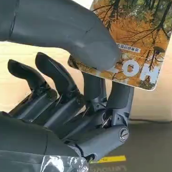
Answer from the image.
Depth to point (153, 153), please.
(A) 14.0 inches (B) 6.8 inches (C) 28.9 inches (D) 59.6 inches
(A) 14.0 inches
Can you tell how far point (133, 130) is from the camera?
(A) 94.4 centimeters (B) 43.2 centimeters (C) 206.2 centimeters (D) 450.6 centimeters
(B) 43.2 centimeters
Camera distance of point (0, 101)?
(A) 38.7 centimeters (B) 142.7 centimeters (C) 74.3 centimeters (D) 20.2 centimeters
(A) 38.7 centimeters
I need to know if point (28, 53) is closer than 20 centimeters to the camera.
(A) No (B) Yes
(A) No
